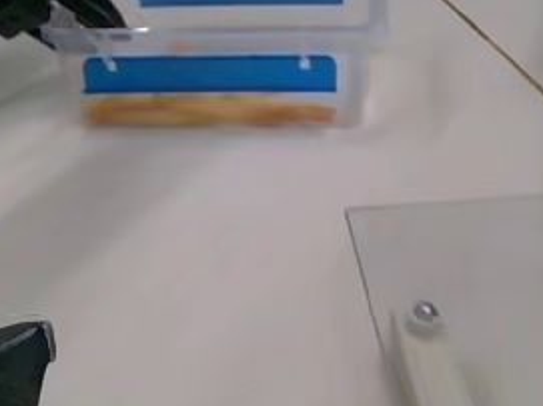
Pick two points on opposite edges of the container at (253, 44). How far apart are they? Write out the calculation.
Real size ≈ 18.7 cm
Edges: (55, 46), (377, 43)
Size in pixels = sqrt((377 - 55)^2 + (46 - 43)^2) = 322 px
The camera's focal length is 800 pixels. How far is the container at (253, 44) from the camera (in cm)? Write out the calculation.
Distance from the camera = focal length * real size / size in pixels = 800 * 18.7 / 322 = 46.5 cm
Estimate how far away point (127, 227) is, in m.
0.42
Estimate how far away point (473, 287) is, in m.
0.36
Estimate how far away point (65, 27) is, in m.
0.48
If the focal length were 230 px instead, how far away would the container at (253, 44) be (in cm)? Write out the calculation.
Distance from the camera = focal length * real size / size in pixels = 230 * 18.7 / 322 = 13.4 cm
